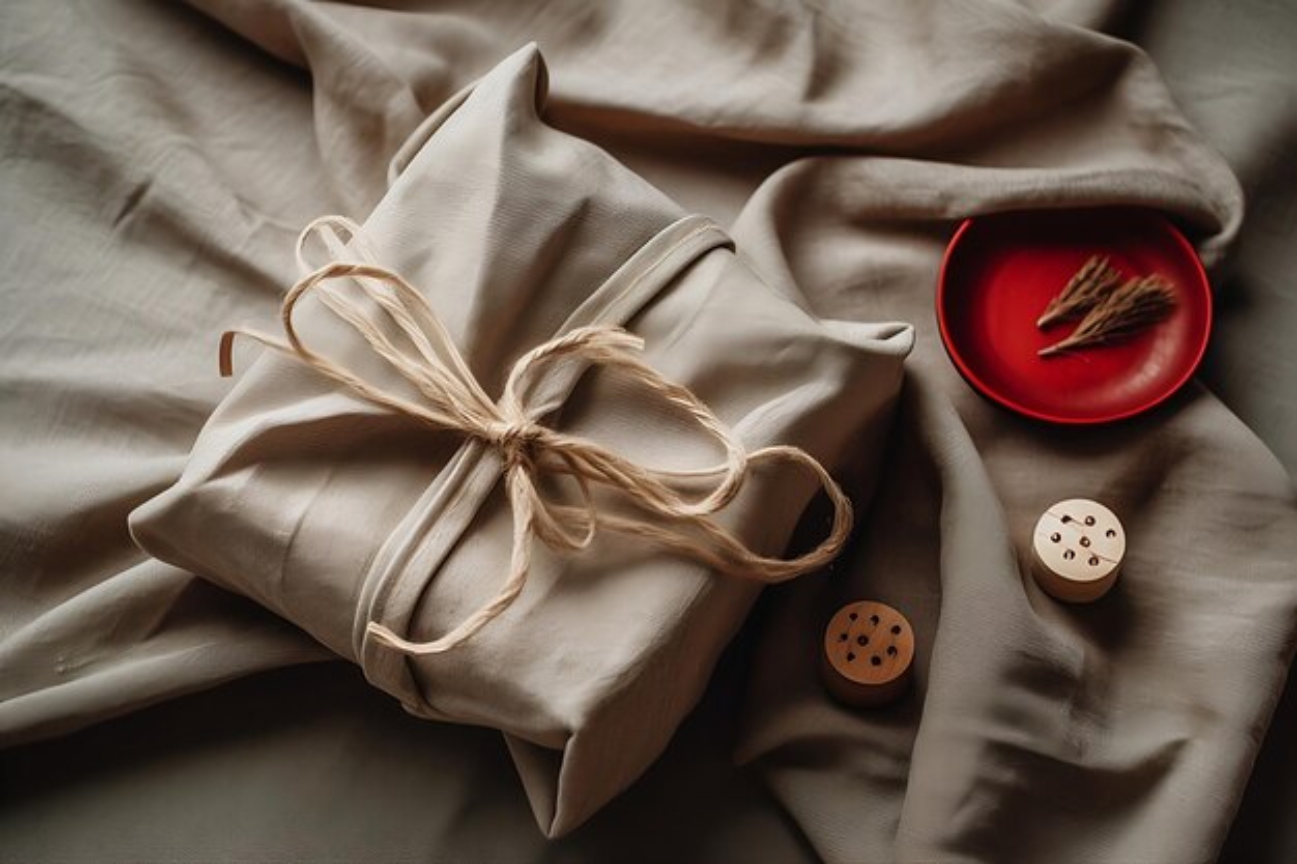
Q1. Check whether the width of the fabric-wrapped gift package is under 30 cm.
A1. Yes

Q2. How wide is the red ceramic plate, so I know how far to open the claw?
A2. 10.7 cm

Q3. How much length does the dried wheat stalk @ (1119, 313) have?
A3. 5.7 cm

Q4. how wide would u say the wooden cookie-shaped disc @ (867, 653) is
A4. 3.1 cm

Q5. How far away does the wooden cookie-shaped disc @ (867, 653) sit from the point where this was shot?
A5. 67.7 cm

